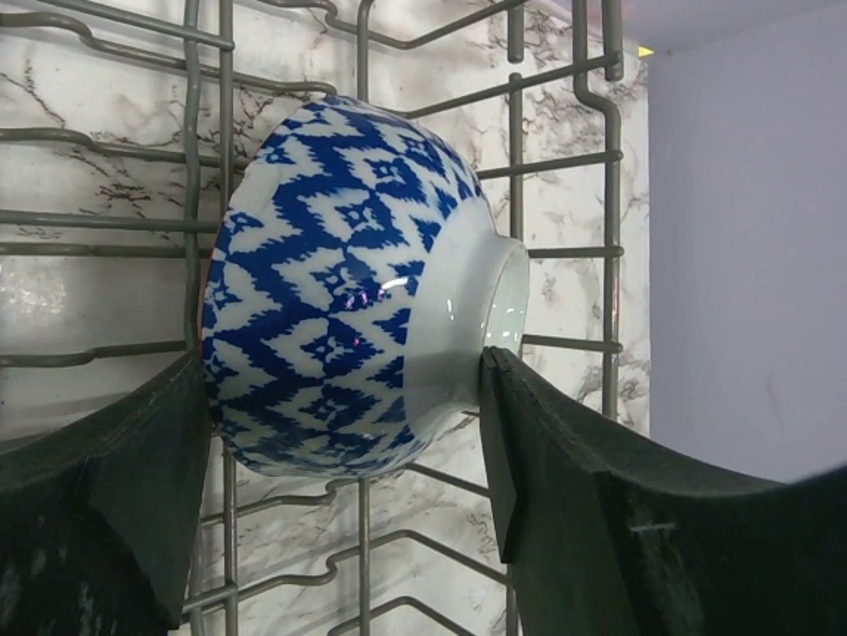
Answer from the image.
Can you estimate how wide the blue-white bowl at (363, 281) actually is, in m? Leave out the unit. 0.065
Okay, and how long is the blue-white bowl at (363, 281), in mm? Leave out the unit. 92
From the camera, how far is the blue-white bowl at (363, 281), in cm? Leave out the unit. 12.5
